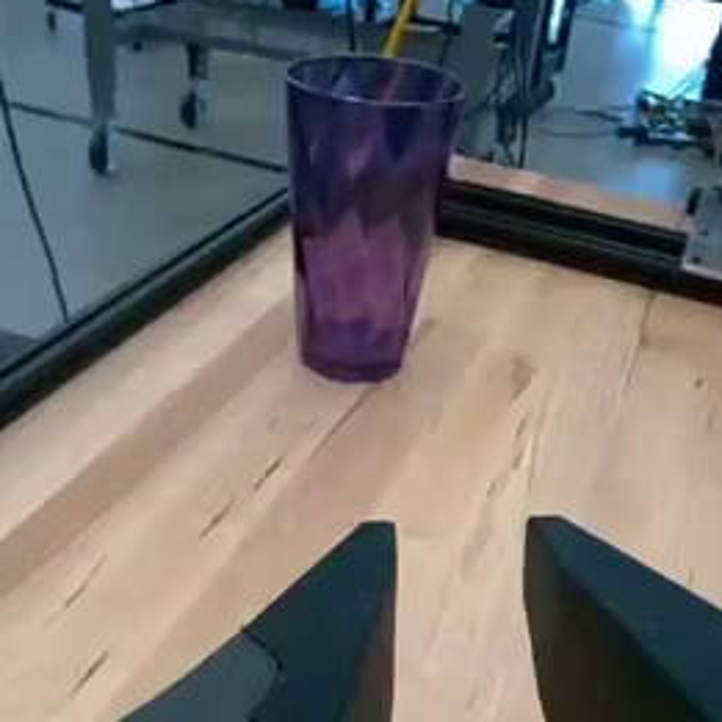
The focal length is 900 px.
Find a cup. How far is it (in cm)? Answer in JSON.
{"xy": [372, 109], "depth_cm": 40.7}
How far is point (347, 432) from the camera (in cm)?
46.3
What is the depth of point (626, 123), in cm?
365.9
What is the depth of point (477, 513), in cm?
42.0
